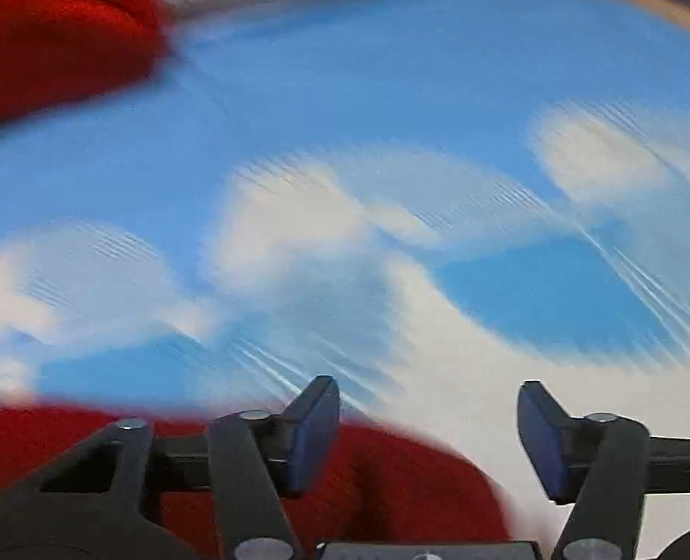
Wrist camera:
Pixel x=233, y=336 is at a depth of 34.0cm.
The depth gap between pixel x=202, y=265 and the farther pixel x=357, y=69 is 24.4cm.
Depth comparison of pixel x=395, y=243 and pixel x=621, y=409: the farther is pixel x=395, y=243.
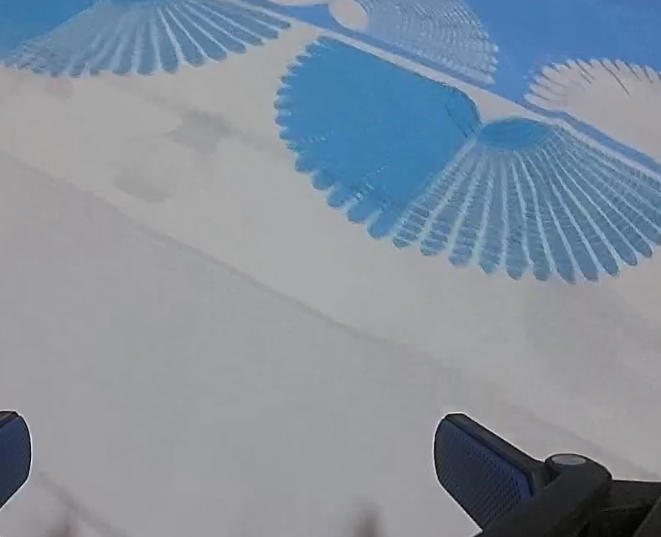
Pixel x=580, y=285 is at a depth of 30.2cm.
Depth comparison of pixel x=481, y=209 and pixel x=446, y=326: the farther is pixel x=481, y=209.
